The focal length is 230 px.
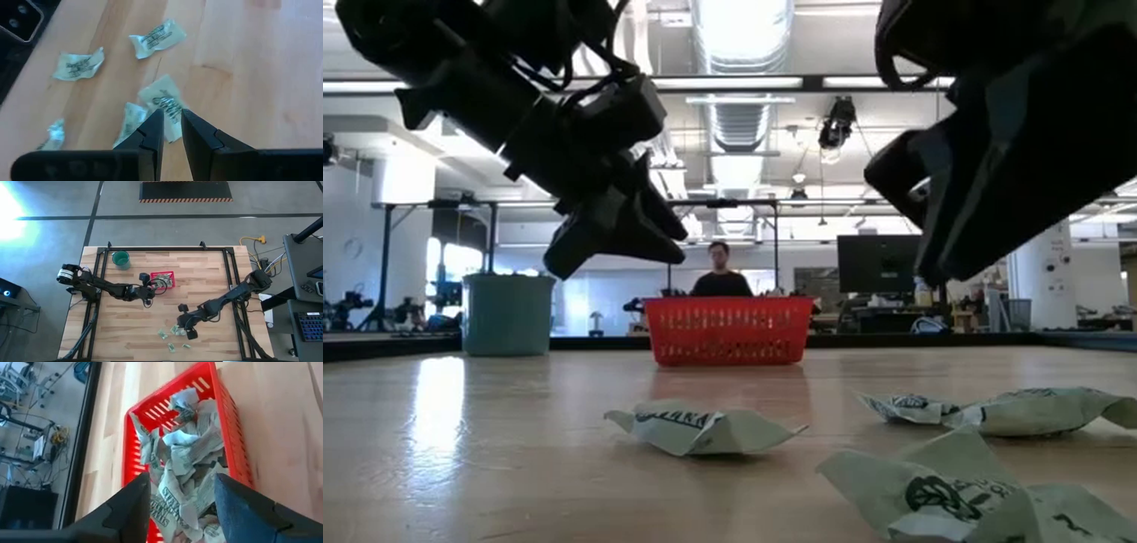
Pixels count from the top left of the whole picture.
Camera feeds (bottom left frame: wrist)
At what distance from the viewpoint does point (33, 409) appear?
3644 millimetres

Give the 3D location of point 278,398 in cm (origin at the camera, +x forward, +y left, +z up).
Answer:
(19.1, -9.9, 4.6)

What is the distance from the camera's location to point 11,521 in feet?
7.197

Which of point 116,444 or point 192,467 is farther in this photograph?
point 116,444

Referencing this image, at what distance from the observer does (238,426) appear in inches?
8.01

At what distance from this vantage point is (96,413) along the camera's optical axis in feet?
1.436

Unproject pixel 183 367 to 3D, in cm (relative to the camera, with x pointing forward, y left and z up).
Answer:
(29.3, -2.8, 11.0)

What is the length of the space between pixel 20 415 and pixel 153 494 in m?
4.075

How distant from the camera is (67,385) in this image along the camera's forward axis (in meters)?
3.426

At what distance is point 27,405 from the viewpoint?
3.710m

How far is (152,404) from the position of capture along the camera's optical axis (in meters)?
0.230

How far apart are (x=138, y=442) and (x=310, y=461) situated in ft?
0.504

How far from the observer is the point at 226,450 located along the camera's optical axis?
0.148 metres

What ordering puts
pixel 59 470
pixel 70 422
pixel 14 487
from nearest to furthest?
pixel 14 487 → pixel 59 470 → pixel 70 422

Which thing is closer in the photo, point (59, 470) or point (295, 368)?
point (295, 368)

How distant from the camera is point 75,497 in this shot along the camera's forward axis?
0.386 metres

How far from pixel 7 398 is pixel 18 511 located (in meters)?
2.357

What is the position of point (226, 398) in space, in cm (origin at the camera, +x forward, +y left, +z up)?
(18.5, -5.3, 4.4)

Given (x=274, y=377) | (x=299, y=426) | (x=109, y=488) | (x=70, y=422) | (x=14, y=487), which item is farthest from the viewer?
(x=70, y=422)

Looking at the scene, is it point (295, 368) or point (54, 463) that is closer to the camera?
point (295, 368)

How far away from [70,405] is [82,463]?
2.935 m

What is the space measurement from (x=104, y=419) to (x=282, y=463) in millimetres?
308

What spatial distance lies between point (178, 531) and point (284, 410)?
13.1 cm
